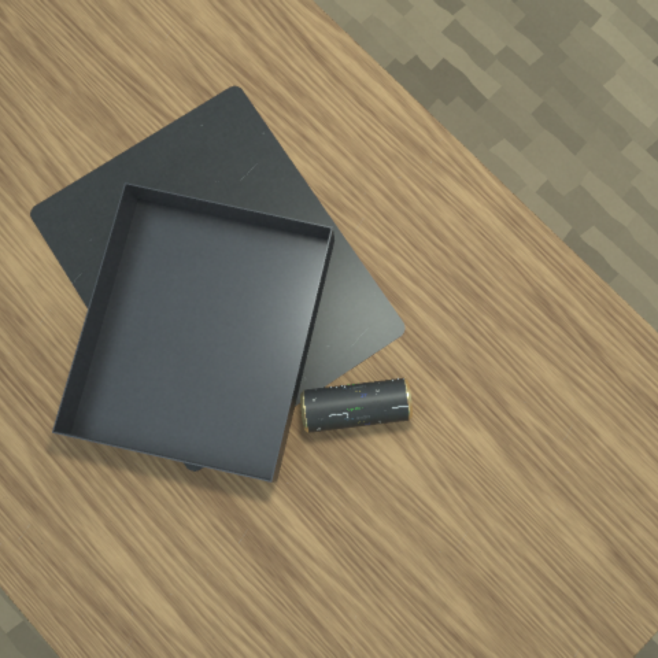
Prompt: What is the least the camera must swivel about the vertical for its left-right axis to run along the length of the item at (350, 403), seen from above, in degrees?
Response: 6°

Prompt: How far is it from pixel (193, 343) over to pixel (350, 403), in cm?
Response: 22.4 centimetres

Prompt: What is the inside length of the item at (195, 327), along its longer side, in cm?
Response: 31.7 centimetres

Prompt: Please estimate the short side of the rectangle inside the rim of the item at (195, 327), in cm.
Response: 26.6 centimetres

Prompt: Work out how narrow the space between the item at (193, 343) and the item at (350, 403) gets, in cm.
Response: 0.6 centimetres

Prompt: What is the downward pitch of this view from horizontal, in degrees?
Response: 79°

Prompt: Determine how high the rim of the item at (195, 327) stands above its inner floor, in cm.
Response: 5.5 centimetres

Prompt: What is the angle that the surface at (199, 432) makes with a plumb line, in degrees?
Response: 90°

